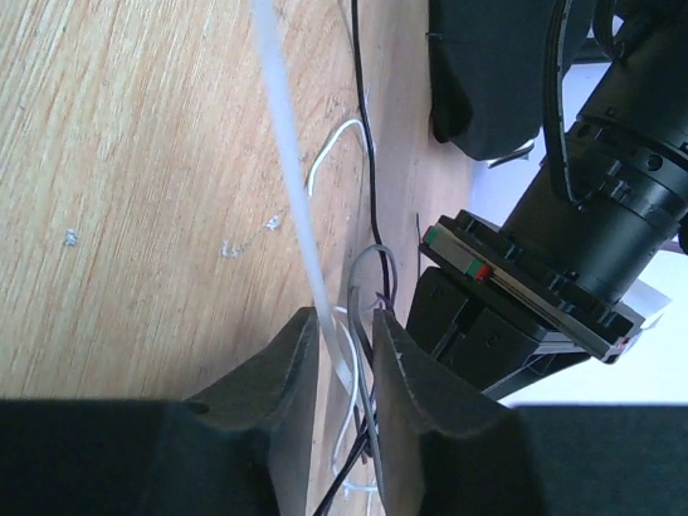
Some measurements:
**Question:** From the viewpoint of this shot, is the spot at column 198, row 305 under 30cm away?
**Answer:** Yes.

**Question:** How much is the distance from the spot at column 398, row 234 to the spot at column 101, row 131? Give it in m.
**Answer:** Around 0.249m, point to point.

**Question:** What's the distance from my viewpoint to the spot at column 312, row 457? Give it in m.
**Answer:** About 0.211m from the camera.

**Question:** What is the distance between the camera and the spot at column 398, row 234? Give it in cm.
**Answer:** Depth: 33.1cm.

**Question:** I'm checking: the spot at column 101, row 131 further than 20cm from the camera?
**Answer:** No.

